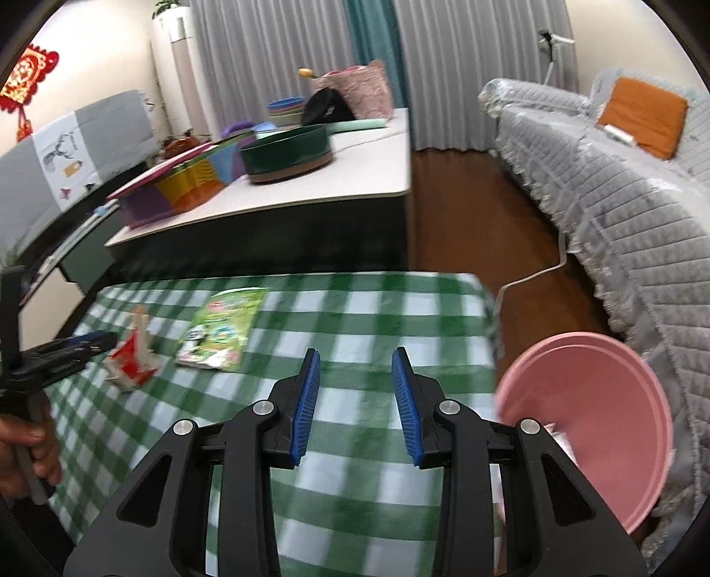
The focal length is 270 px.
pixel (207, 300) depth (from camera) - 13 in
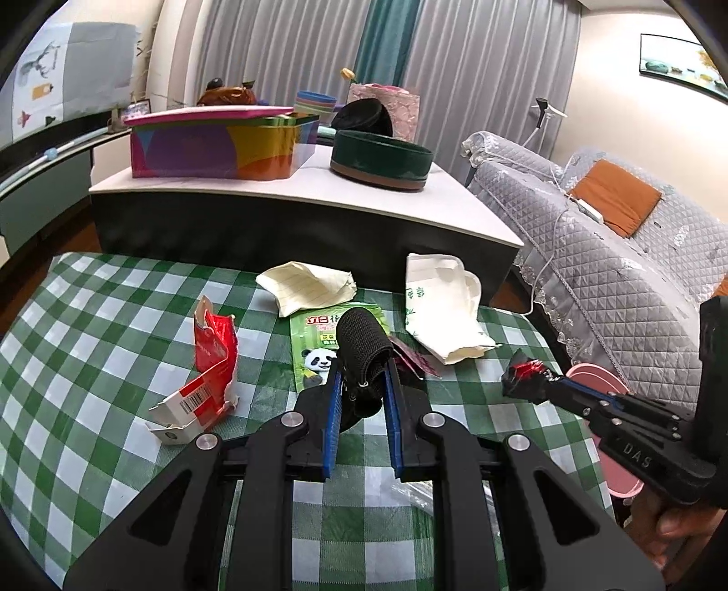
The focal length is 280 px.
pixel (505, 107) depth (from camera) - 63 in
